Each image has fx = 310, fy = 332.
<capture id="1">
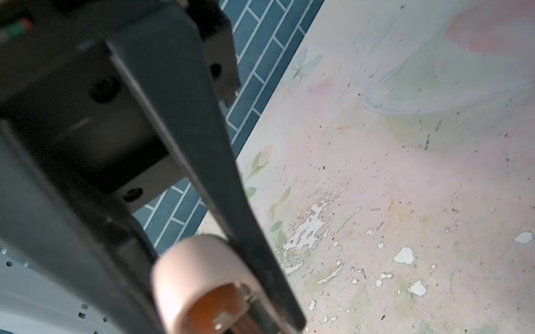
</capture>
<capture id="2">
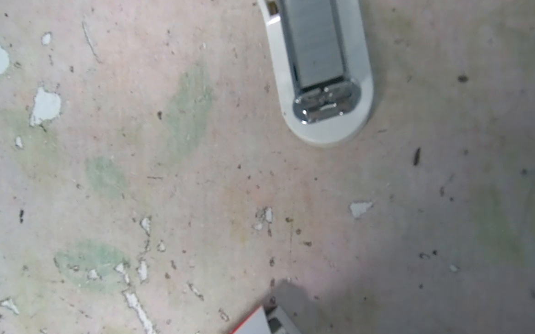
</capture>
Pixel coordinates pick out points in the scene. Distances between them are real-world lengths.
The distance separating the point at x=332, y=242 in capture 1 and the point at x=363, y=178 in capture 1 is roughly 8.7 cm.
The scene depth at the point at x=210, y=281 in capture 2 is 10.6 cm.
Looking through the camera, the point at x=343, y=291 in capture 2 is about 9.3 cm away.
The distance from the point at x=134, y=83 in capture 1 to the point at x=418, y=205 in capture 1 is 32.3 cm.
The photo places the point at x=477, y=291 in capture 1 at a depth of 24.4 cm.
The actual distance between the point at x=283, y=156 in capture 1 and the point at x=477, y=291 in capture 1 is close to 38.0 cm.
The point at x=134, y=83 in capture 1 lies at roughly 7.2 cm from the camera.
